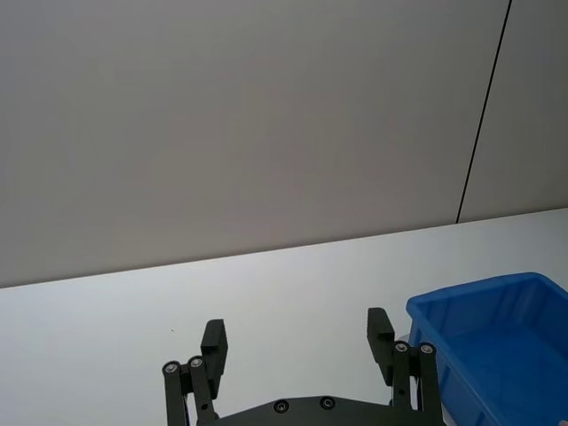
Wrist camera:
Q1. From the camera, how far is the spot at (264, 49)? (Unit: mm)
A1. 437 mm

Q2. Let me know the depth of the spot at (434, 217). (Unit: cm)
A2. 63.0 cm

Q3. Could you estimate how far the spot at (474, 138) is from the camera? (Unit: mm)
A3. 569 mm

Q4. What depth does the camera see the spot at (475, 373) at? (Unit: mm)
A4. 367 mm

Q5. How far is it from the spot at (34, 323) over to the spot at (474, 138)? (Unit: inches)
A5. 27.1 in

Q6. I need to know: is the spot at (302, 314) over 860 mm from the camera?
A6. No

